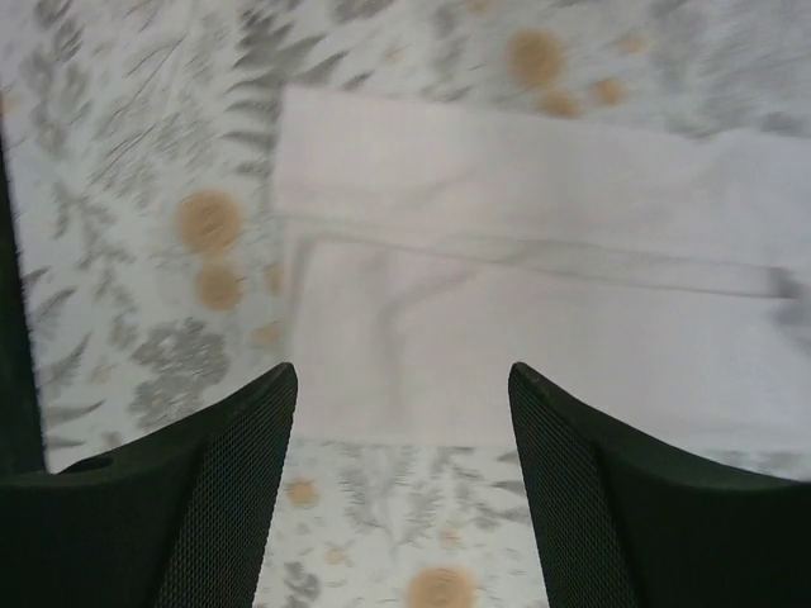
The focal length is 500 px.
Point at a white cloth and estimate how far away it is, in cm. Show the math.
Position in the image: (603, 256)
Edge pixels: (287, 264), (776, 274)
Span in pixels = √((776 − 287)² + (274 − 264)²) = 489 px
Real span ≈ 34.4 cm
Distance = focal length × real span / span in pixels = 500 × 34.4 / 489 = 35.2 cm
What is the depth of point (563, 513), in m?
0.098
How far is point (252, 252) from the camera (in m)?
0.316
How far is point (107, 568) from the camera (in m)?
0.060
